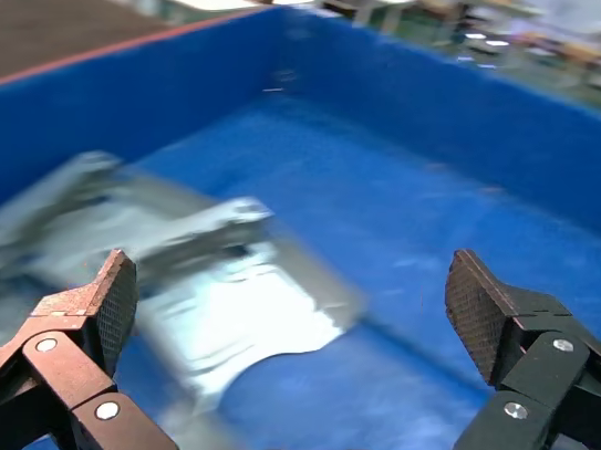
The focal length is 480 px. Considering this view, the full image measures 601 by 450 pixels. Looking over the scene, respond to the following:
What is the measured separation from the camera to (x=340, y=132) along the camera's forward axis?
20.01 inches

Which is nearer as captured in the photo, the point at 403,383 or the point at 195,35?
the point at 403,383

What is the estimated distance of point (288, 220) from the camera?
15.04 inches

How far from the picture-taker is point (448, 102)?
45.0 centimetres

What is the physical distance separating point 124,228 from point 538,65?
171.15 inches

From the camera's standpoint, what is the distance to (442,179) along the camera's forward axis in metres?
0.469

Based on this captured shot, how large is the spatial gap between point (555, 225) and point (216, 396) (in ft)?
1.120

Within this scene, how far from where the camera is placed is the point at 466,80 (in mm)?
433

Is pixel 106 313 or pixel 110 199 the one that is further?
pixel 110 199

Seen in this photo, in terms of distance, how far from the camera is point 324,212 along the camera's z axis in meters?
0.399

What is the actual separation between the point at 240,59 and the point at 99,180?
214mm

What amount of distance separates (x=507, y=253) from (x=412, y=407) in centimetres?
18.5

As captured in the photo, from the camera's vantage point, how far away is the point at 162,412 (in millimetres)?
235

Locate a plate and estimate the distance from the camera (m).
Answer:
[238,296], 0.303 m

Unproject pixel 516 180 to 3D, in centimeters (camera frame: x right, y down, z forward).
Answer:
(19.2, -3.9, 45.0)

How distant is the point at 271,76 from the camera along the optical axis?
0.535m

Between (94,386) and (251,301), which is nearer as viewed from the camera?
(94,386)

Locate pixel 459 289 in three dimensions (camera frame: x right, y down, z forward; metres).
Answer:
(0.047, 0.019, 0.148)
